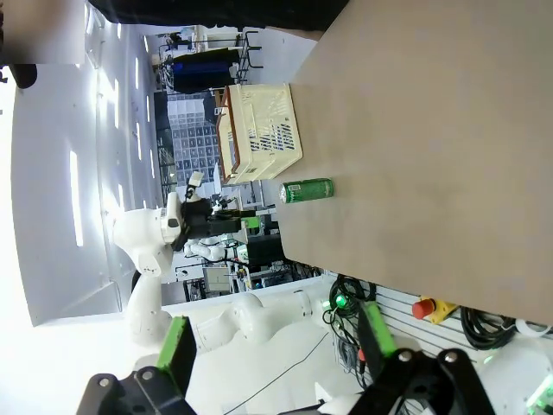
The estimated depth of the can from the camera is 76.5 cm.
The distance from the basket at (259, 130) to the can at (306, 190) is 29.5 cm.
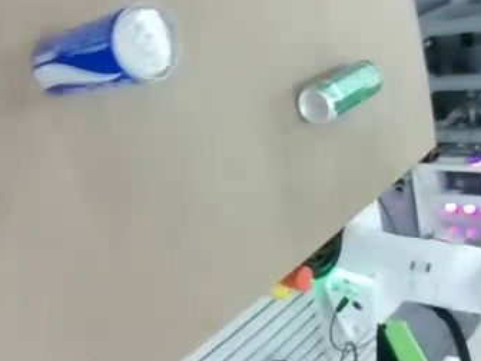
The estimated depth of the blue can at (102, 52) from the camera is 32.0 cm.
The distance from the blue can at (102, 52) to the green can at (339, 92) is 36.8 cm.
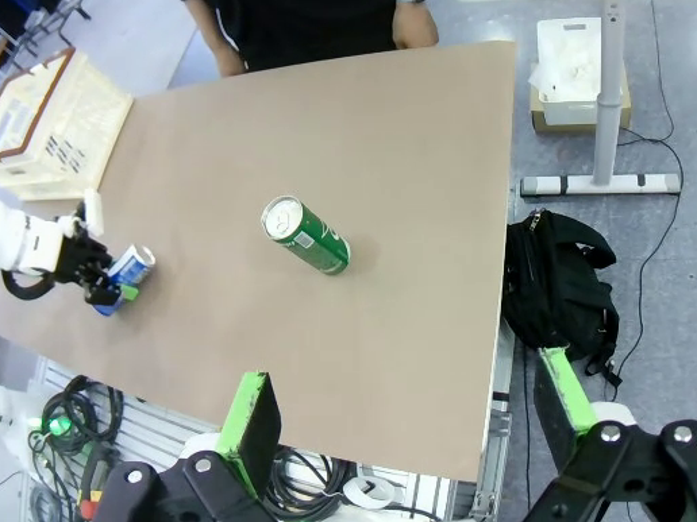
The estimated depth of the green can from the camera is 52.7 cm.
The distance from the black bag at (557, 287) to the green can at (307, 238) is 69.4 cm.
